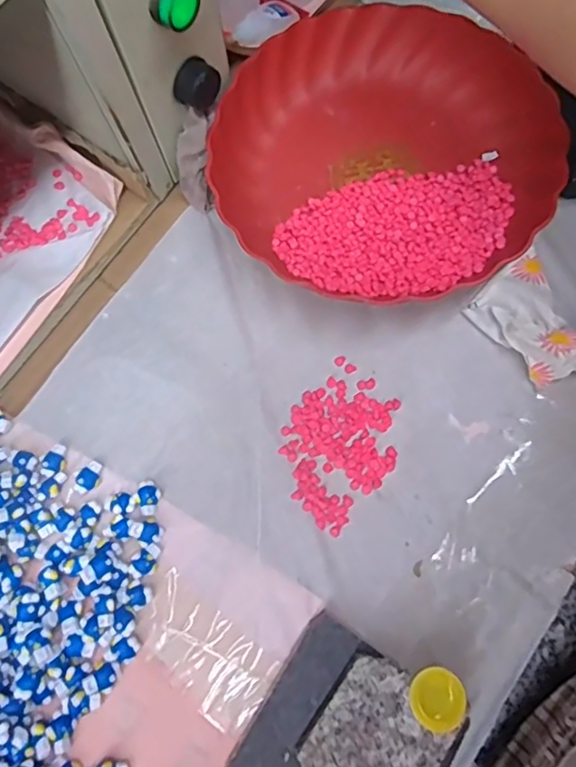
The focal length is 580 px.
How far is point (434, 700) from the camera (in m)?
0.304
